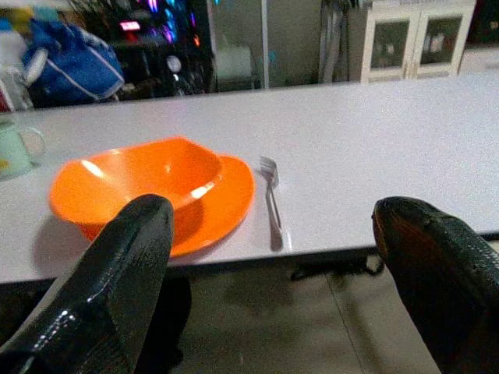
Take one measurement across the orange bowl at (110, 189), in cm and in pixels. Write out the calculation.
Actual size ≈ 16.7 cm
Edge pixels: (52, 209), (216, 154)
Apparent size = √((216 − 52)² + (209 − 154)²) = 173 px
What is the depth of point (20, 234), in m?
0.340
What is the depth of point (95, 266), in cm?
6.2
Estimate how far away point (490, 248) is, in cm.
6.6
